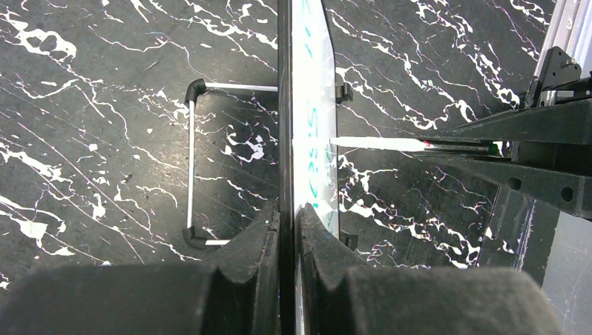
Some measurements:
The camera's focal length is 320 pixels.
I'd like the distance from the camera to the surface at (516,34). 18.9 inches
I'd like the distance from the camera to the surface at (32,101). 10.5 inches
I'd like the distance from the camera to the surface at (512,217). 17.3 inches
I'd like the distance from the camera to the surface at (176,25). 12.3 inches
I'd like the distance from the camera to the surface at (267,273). 2.6 inches
